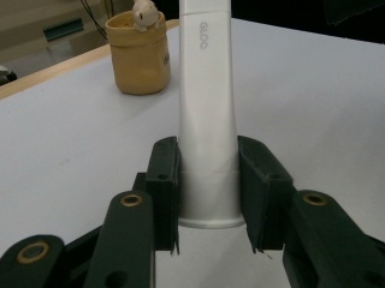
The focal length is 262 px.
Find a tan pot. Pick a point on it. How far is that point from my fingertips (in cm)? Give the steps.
Where the fingertips would meet: at (201, 161), depth ≈ 11.4 cm
Tan pot: at (142, 57), depth ≈ 28.8 cm
Forward = object depth - fingertip depth = 28.8 - 11.4 = 17.4 cm
Right of the fingertips ≈ -5.0 cm
Down from the fingertips ≈ -10.4 cm
Straight-line distance = √(forward² + right² + down²) = √(17.4² + (-5.0)² + (-10.4)²) = 20.9 cm
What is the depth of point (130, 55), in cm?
28.7
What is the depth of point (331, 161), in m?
0.216
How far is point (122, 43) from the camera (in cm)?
28.0
